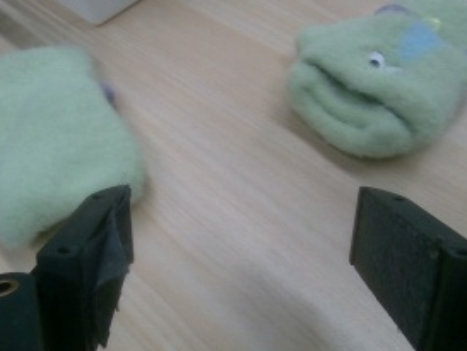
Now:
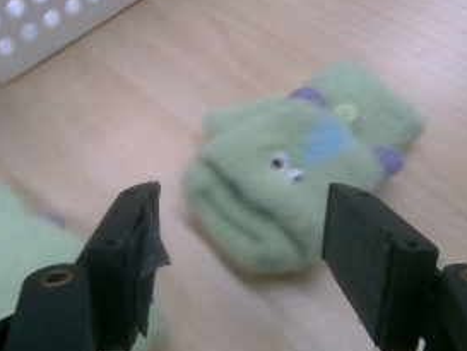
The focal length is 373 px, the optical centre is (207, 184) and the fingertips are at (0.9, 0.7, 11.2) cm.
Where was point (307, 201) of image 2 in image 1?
[414, 83]
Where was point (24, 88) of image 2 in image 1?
[115, 29]
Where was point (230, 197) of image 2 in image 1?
[333, 92]
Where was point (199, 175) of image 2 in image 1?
[303, 74]
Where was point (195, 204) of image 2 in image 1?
[299, 102]
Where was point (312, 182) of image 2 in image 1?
[413, 71]
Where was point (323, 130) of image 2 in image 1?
[416, 32]
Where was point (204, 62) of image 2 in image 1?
[280, 1]
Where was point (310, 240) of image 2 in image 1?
[421, 115]
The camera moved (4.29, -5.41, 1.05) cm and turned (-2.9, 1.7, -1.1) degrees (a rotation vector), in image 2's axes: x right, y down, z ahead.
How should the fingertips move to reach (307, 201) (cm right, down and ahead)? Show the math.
Same point in image 1: (414, 83)
Lens distortion: small
Corrected for the turn = (414, 83) rotated by (2.9, -1.7, 1.1) degrees = (405, 68)
Parallax in y = 68 − 201 = -133 px
Pixels from centre = 68 − 184 = -116 px
Depth = (focal length × move down − pixels from centre × move ahead) ÷ parallax = (373 × (-5.41) − (-116) × 1.05) ÷ (-133) = (-2017.93 − (-121.8)) ÷ (-133) = -1896.13 ÷ (-133) = 14.3 cm
Right of the camera = (x − centre x) × depth ÷ focal length = (307 − 207) × 14.3 ÷ 373 = 3.8 cm
Down from the camera = (y − centre y) × depth ÷ focal length = (201 − 184) × 14.3 ÷ 373 = 0.7 cm
Offset = (right, down, depth) − fingertips = (3.8, 0.7, 14.3) − (0.9, 0.7, 11.2) = (2.9, 0.0, 3.1) cm
If I closed now, would that point be between the fingertips? no
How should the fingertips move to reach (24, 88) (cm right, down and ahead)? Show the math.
Same point in image 1: (115, 29)
Lens distortion: small
Corrected for the turn = (115, 29) rotated by (2.9, -1.7, 1.1) degrees = (104, 3)
Parallax in y = 3 − 88 = -85 px
Pixels from centre = 3 − 184 = -181 px
Depth = (focal length × move down − pixels from centre × move ahead) ÷ parallax = (373 × (-5.41) − (-181) × 1.05) ÷ (-85) = (-2017.93 − (-190.05)) ÷ (-85) = -1827.88 ÷ (-85) = 21.5 cm
Right of the camera = (x − centre x) × depth ÷ focal length = (24 − 207) × 21.5 ÷ 373 = -10.5 cm
Down from the camera = (y − centre y) × depth ÷ focal length = (88 − 184) × 21.5 ÷ 373 = -5.5 cm
Offset = (right, down, depth) − fingertips = (-10.5, -5.5, 21.5) − (0.9, 0.7, 11.2) = (-11.4, -6.2, 10.3) cm
If I closed now, would that point be between the fingertips? no
